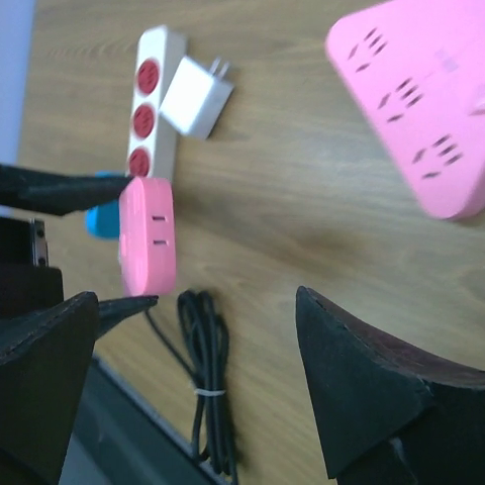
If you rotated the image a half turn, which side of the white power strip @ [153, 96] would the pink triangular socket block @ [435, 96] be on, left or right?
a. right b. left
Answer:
b
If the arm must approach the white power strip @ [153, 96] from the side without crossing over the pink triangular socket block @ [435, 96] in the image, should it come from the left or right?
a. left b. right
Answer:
a
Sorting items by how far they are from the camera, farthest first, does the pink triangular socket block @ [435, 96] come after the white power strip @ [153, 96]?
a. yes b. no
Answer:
a
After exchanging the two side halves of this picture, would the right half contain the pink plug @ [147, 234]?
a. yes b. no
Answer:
a
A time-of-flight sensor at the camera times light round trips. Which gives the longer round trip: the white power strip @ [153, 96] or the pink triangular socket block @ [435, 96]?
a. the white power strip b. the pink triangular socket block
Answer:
a
